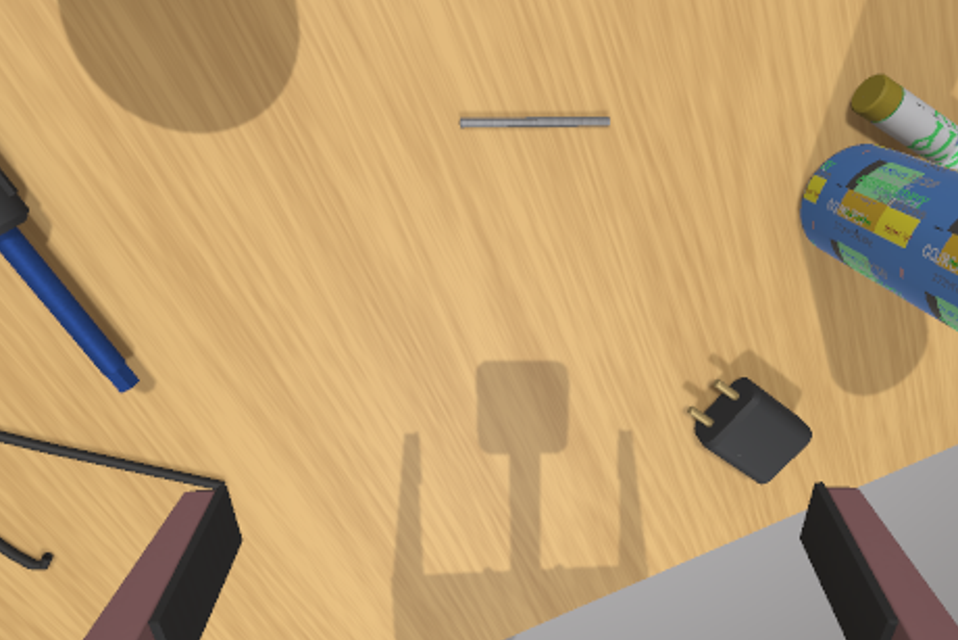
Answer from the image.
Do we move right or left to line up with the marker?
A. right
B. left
A
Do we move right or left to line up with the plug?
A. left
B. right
B
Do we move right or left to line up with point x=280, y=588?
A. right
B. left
B
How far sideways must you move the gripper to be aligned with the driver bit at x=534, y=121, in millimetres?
8 millimeters right
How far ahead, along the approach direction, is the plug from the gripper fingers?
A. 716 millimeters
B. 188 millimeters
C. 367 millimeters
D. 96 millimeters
B
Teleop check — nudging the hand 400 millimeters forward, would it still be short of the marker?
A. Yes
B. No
B
